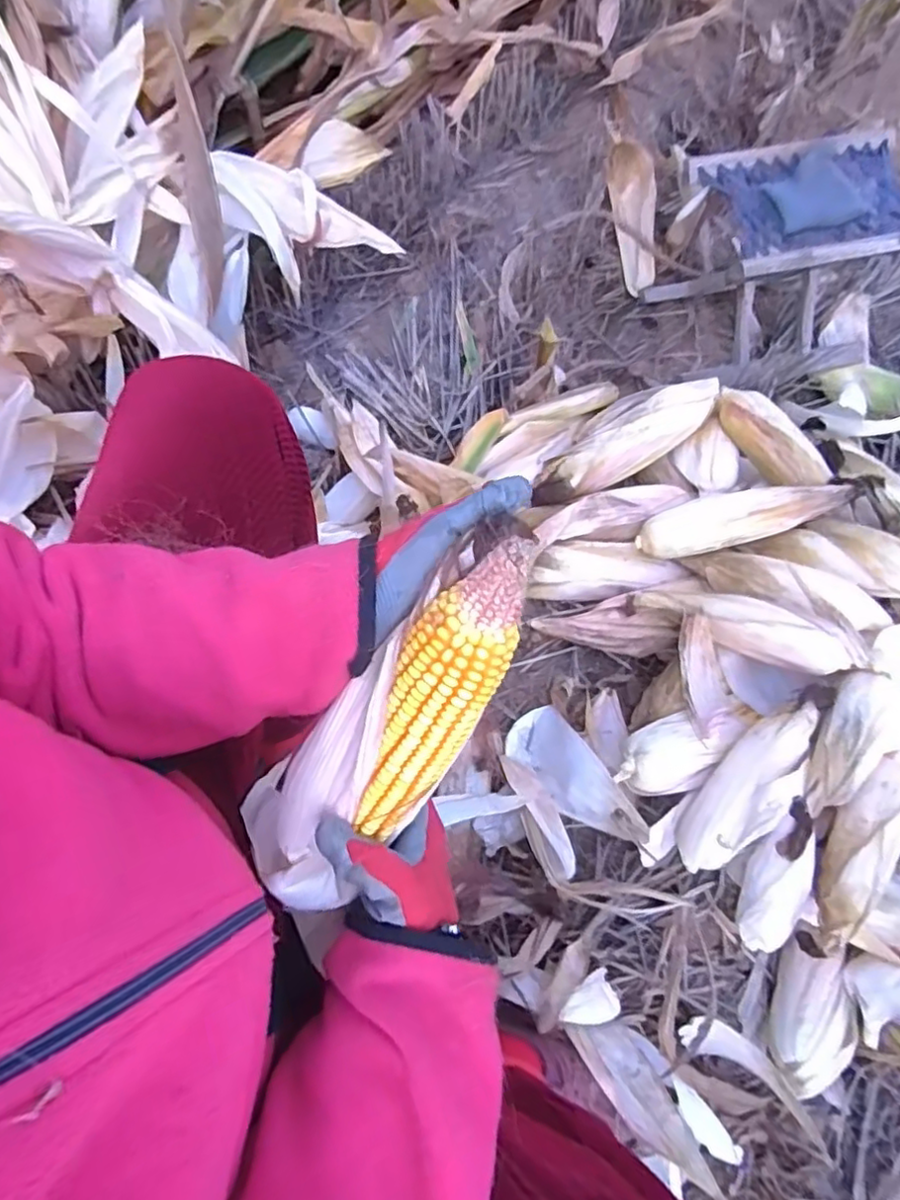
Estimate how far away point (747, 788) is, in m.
0.611
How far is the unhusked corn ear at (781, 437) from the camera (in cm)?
78.1
